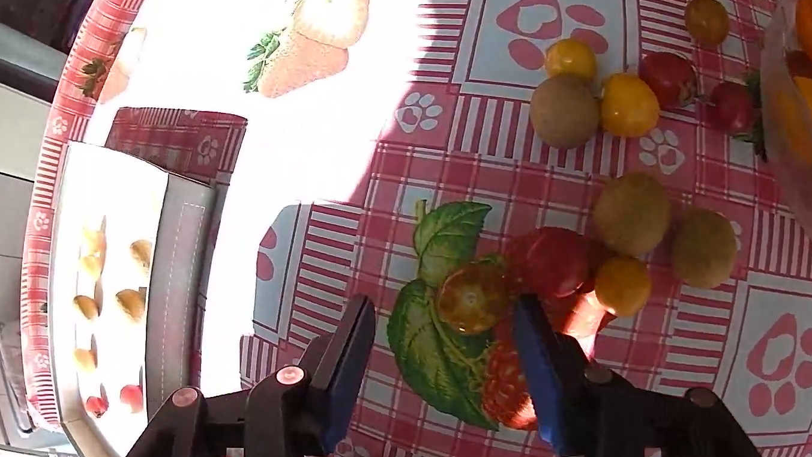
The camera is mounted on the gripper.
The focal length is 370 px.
Need depth of the yellow-orange tomato located at column 473, row 298 from the camera. Give it in centimeters. Leave out the unit.
Answer: 11.1
Let me check the distance from the yellow-orange tomato located at column 473, row 298 to the red tomato located at column 557, row 262. Give it in centimeters. Leave out the unit.
Answer: 2.8
Where along the depth axis is the red tomato located at column 557, row 262, counting from the camera (centimeters)? Leave out the unit.
Answer: 10.9
I'd like to know the width of the yellow-orange tomato located at column 473, row 298. Give it in centimeters. Leave out the unit.
Answer: 2.5
